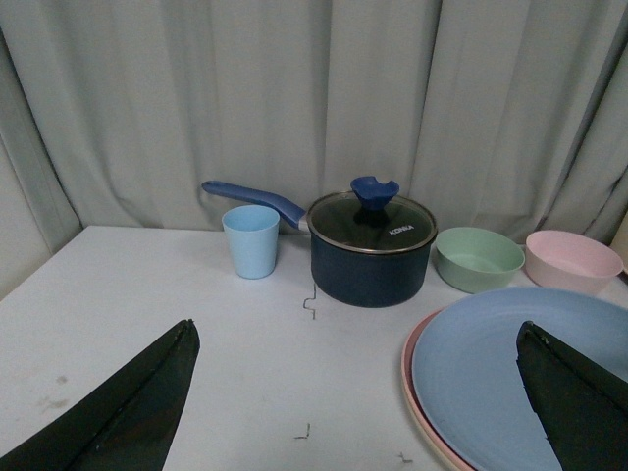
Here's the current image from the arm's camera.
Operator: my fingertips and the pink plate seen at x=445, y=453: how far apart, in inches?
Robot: 10.8
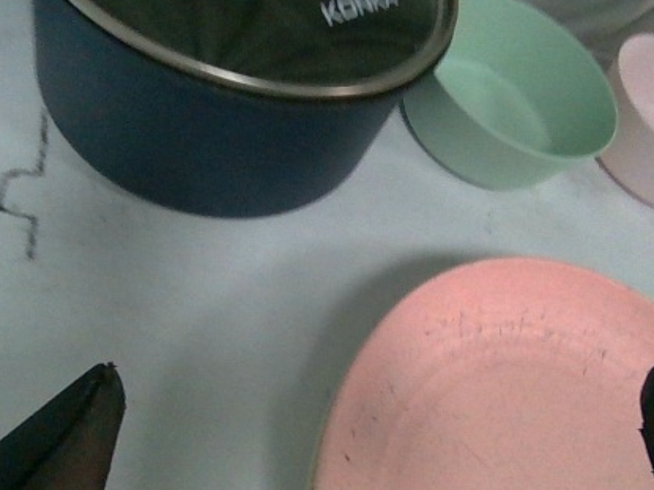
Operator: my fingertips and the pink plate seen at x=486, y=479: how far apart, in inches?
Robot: 6.5
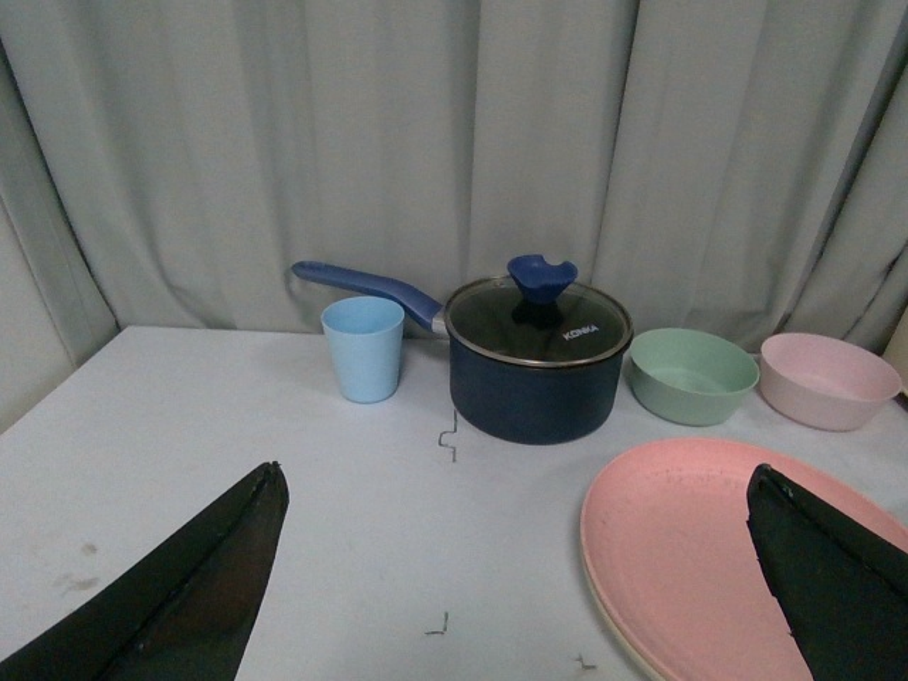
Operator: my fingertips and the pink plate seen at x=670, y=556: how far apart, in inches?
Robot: 13.4
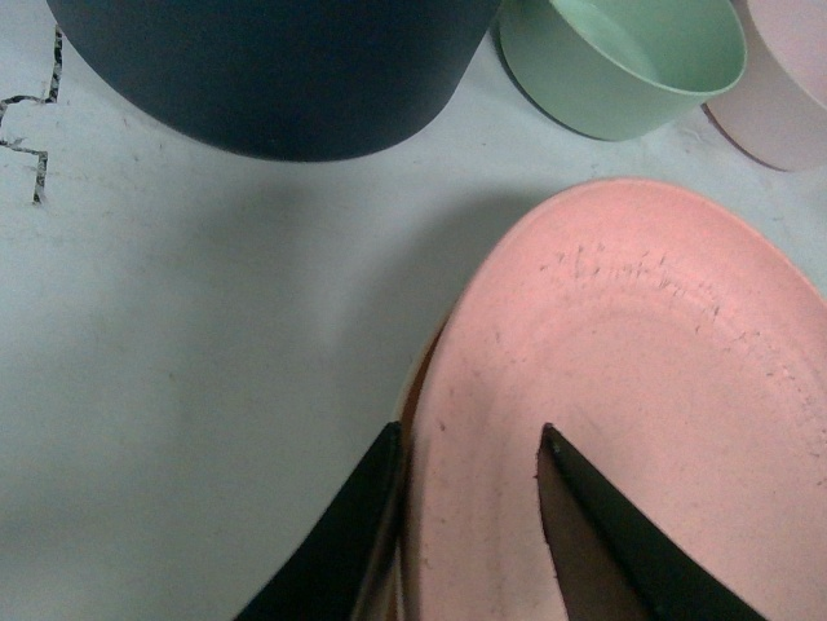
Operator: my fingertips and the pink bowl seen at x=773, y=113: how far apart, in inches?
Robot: 10.7
